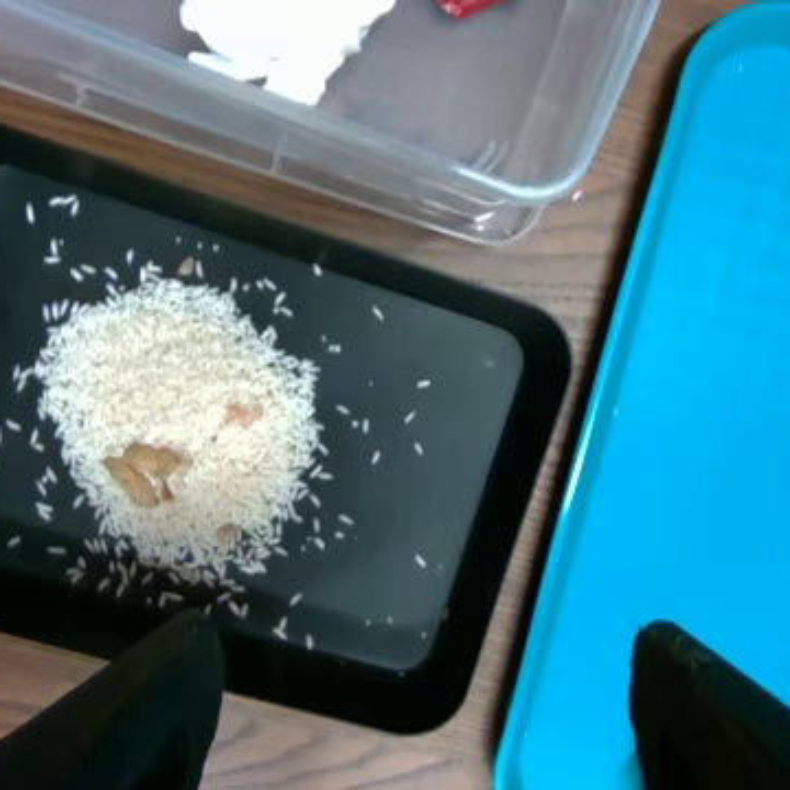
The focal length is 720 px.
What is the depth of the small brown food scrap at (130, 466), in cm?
30.1
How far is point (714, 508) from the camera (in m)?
0.34
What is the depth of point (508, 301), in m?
0.30
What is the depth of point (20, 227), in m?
0.30
